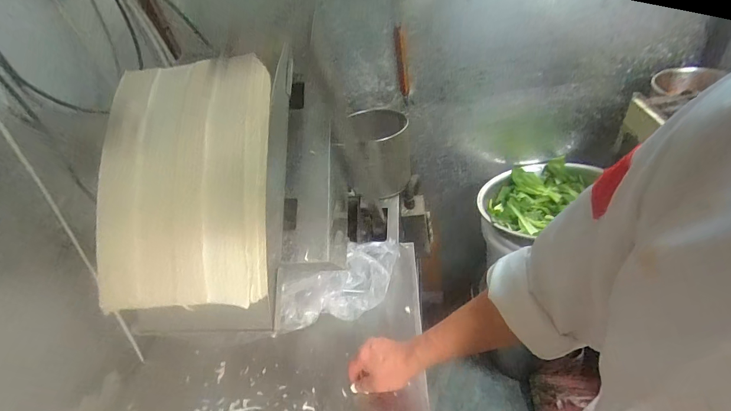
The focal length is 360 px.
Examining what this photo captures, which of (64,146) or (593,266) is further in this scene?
(64,146)

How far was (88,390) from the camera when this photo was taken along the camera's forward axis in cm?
63.3

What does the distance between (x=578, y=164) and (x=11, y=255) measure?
3.863 ft

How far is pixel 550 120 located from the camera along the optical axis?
906 millimetres

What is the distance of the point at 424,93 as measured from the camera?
0.884m

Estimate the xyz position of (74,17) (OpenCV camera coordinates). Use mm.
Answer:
(-511, -330, 638)

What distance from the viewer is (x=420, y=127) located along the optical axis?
96.7cm

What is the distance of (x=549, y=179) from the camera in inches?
37.93

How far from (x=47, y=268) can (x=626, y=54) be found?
1179mm

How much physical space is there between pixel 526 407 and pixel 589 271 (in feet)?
3.476

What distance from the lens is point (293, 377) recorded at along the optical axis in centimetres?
58.7

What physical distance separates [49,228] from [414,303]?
0.624m

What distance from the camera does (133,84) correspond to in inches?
18.92

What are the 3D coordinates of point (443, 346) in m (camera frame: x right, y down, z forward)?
(0.100, 0.181, 0.467)

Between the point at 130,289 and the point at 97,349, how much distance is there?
0.331 m

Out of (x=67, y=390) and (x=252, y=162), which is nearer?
(x=252, y=162)

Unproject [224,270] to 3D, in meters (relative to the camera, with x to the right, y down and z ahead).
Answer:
(-0.165, 0.076, 0.424)

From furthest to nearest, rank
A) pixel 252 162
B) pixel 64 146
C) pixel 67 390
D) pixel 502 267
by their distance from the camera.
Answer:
pixel 67 390
pixel 64 146
pixel 252 162
pixel 502 267

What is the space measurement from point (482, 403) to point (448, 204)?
0.682m

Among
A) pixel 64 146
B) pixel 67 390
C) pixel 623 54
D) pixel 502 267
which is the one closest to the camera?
pixel 502 267

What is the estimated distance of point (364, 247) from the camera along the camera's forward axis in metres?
0.660

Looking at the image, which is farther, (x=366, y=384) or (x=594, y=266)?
(x=366, y=384)

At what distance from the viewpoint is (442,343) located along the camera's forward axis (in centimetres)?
46.7
